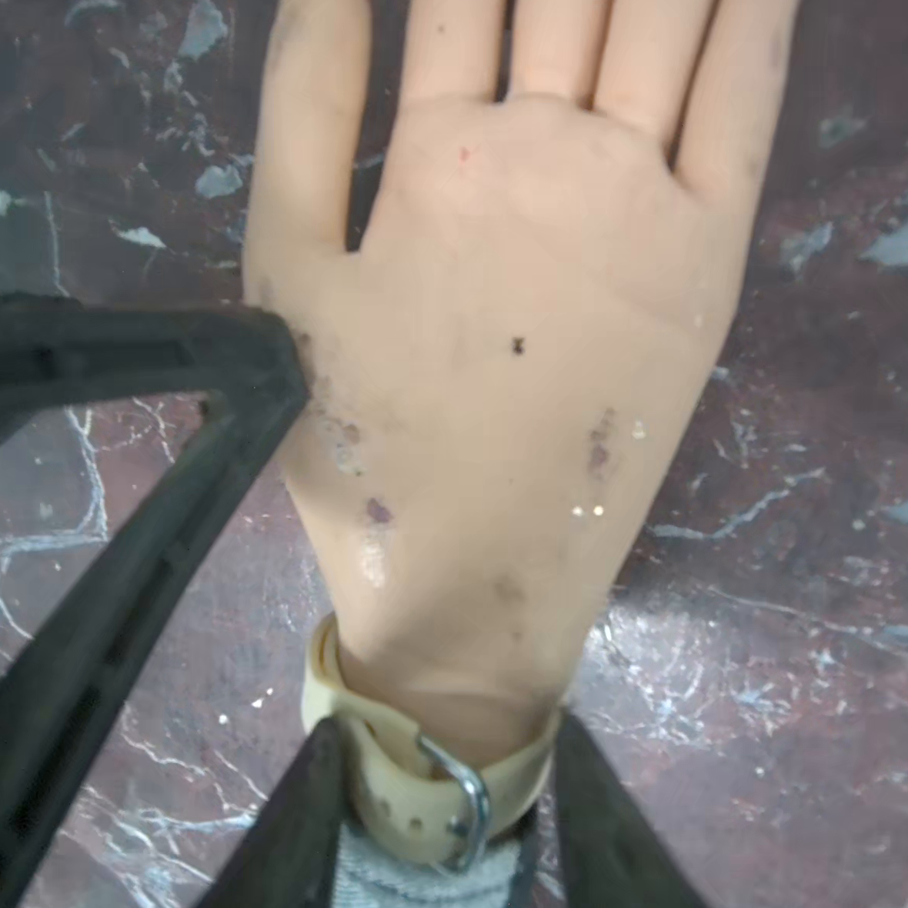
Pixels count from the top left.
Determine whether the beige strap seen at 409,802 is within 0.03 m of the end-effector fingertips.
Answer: yes
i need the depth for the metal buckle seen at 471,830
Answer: 0.09 m
